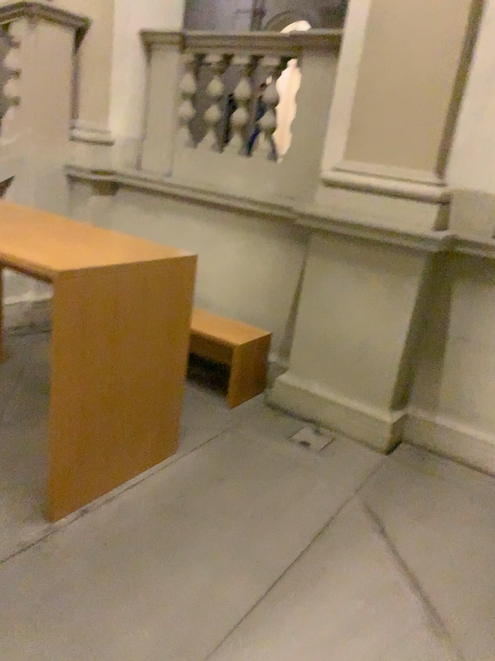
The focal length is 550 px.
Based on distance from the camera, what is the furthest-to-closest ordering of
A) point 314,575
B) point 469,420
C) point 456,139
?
point 469,420 > point 456,139 > point 314,575

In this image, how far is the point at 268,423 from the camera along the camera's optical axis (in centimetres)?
346

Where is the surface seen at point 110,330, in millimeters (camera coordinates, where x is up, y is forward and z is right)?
(-30, 2295, -568)

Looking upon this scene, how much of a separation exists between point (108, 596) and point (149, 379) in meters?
0.95

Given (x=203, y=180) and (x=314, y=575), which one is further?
(x=203, y=180)

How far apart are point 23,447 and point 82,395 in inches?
34.4

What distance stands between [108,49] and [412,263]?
2817 millimetres

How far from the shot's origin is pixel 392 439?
3275 mm

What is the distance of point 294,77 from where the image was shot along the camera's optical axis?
3545mm

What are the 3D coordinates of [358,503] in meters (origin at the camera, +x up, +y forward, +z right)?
(-0.91, 2.76, 0.56)

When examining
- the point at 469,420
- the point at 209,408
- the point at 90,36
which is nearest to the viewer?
the point at 469,420

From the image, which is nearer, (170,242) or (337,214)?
(337,214)

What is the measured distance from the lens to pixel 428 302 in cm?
319

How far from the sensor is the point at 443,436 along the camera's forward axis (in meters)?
3.26

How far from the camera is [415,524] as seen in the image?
2656 millimetres

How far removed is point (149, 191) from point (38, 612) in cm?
308

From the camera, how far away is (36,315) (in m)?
4.47

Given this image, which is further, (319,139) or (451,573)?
(319,139)

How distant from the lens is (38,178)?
13.7 ft

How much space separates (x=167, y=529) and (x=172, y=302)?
3.30 ft

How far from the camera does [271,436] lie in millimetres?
3293

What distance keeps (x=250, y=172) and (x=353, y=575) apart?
9.11 feet

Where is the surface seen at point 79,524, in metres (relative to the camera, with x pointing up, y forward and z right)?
(-0.86, 2.35, -0.71)
